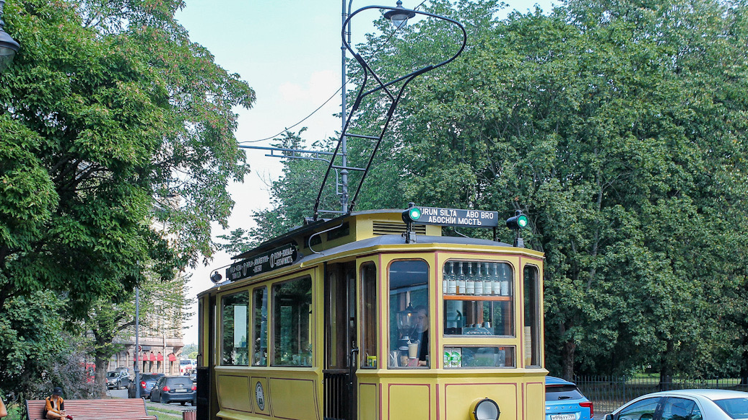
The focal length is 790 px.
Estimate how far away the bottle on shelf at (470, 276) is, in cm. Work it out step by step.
Edge pixels: (469, 262), (470, 294)
Actual size ≈ 31.0 cm
Size in pixels = sqrt((470 - 469)^2 + (294 - 262)^2) = 32 px
Distance from the camera = focal length * actual size / size in pixels = 790 * 31.0 / 32 = 765.3 cm
